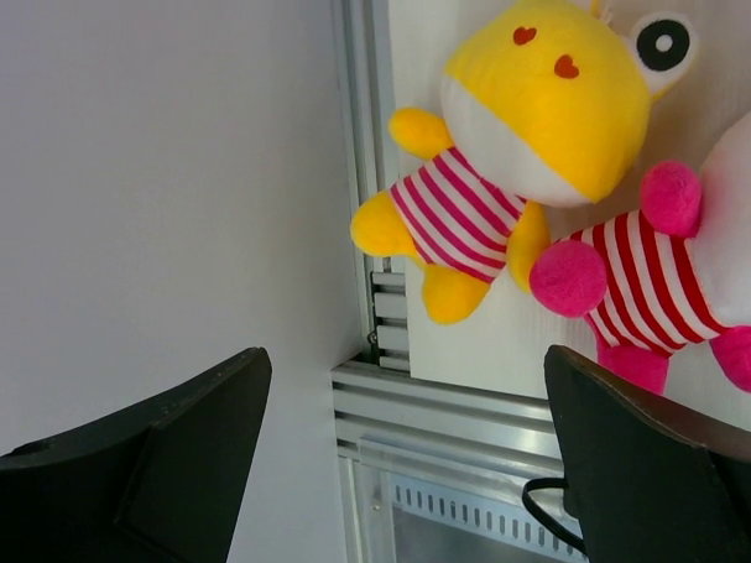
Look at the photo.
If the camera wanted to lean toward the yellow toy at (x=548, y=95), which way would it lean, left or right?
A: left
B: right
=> B
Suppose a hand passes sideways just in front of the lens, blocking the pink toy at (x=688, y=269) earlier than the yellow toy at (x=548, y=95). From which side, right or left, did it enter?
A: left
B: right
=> B
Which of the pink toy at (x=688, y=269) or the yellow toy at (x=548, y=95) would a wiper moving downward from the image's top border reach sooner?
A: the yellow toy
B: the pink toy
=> A
